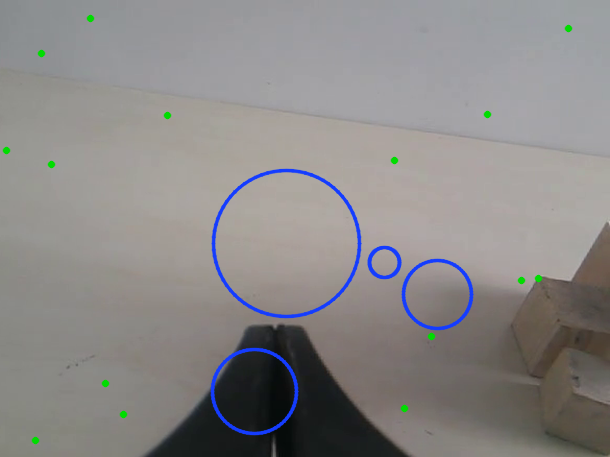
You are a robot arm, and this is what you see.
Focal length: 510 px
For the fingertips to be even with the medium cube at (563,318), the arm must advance 191 millimetres.
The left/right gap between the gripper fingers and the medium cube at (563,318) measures 184 millimetres right.
